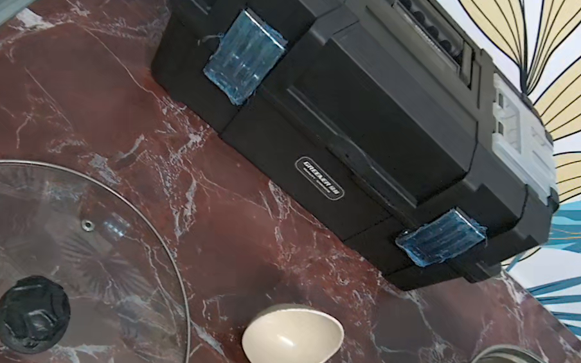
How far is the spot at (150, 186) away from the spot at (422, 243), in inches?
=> Close to 10.9 in.
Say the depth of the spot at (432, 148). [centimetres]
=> Roughly 40.1 cm from the viewpoint.
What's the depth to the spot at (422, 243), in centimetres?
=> Somewhere near 45.7 cm.
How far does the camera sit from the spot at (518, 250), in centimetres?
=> I'd say 44.6 cm.
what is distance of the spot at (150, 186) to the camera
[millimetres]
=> Roughly 391 mm from the viewpoint.
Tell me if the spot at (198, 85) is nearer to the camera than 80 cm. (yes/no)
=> Yes.
